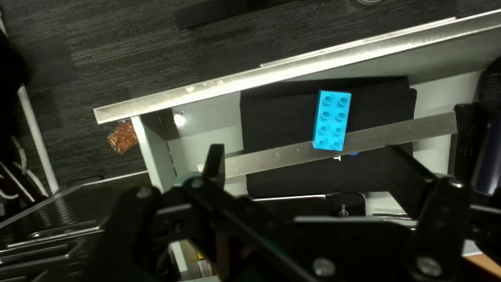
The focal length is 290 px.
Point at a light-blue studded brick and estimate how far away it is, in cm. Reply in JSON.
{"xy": [332, 120], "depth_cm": 31.8}
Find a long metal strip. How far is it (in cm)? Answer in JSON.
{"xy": [399, 129], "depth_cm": 34.1}
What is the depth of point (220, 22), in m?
1.095
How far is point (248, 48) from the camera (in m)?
1.100
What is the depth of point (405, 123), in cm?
34.1
